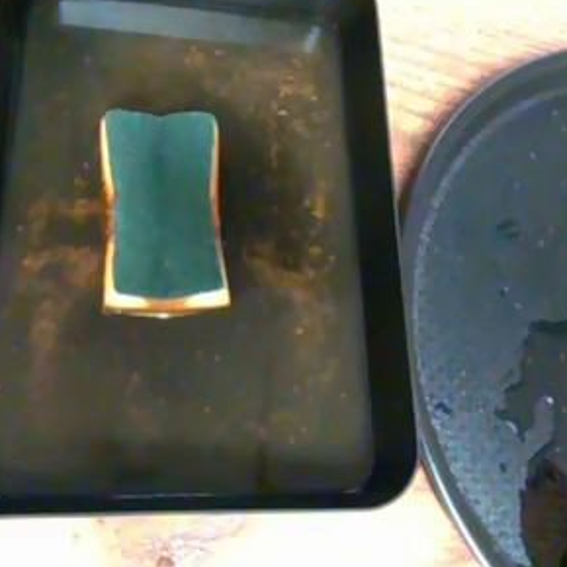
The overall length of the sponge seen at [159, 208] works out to 9.3 cm.
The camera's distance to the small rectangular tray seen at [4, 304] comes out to 27.9 cm.
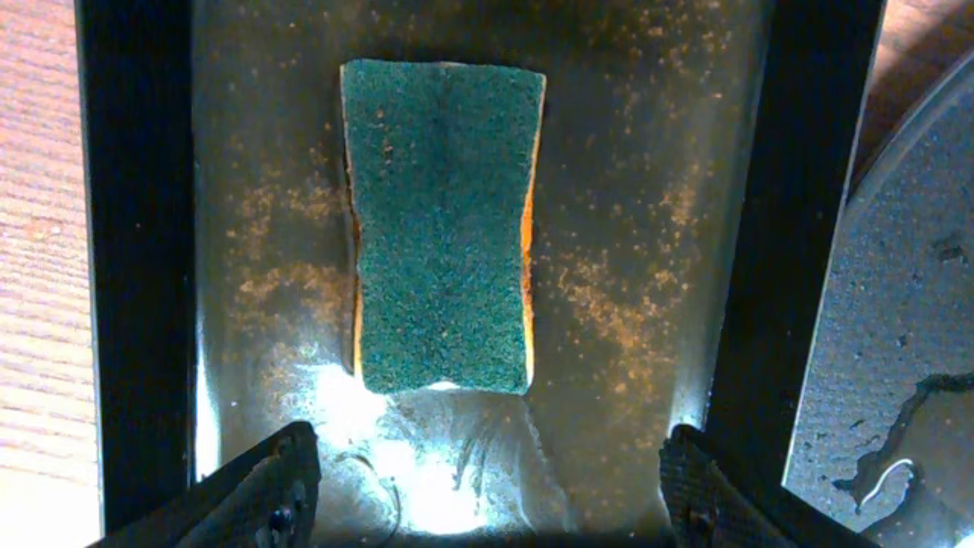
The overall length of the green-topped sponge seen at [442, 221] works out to 8.5 cm.
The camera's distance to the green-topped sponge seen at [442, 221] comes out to 13.0 cm.
